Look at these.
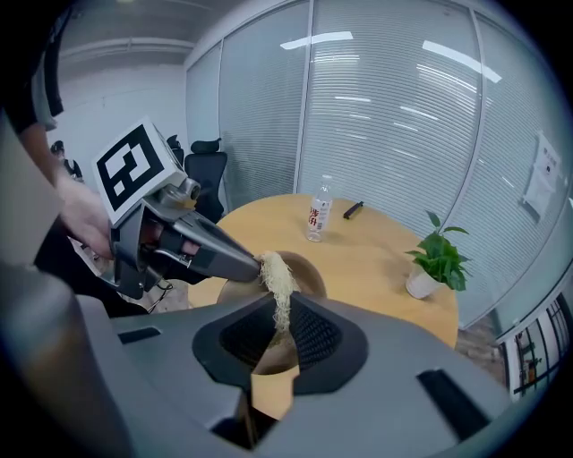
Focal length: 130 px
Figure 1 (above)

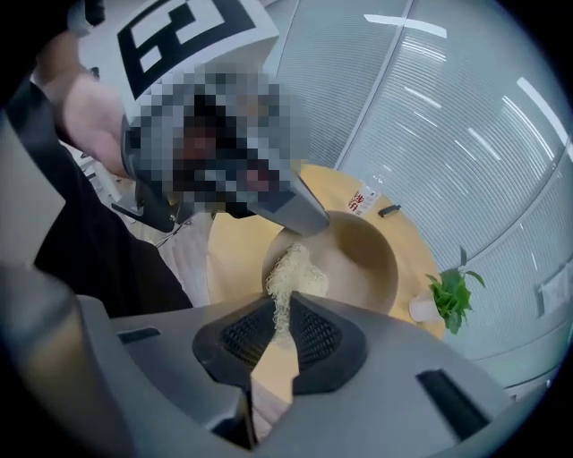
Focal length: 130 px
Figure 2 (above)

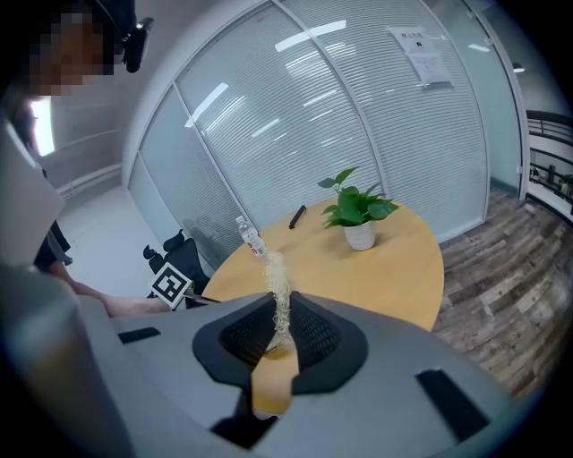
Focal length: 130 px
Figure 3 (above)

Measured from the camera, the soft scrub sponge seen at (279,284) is 10.5 cm away.
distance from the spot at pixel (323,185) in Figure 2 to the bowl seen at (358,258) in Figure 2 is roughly 51.0 cm
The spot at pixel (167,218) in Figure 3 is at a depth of 142.9 cm.
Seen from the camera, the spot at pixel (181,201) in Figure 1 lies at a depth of 10.8 cm.
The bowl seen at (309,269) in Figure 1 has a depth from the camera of 13.0 cm.
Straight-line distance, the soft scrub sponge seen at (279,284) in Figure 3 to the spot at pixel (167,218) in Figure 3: 206.0 cm.
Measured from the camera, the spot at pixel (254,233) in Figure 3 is 51.4 cm away.
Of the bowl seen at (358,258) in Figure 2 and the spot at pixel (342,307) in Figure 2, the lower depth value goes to the spot at pixel (342,307) in Figure 2.
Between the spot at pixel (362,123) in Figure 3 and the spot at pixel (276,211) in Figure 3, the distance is 85.6 cm.
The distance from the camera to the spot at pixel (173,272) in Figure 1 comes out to 12.1 cm.
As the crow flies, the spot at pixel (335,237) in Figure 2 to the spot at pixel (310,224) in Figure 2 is 4.1 cm.
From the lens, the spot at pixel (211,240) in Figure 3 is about 148.5 cm away.
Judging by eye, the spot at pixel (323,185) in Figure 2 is 58.5 cm from the camera.
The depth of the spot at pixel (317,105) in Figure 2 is 85.6 cm.
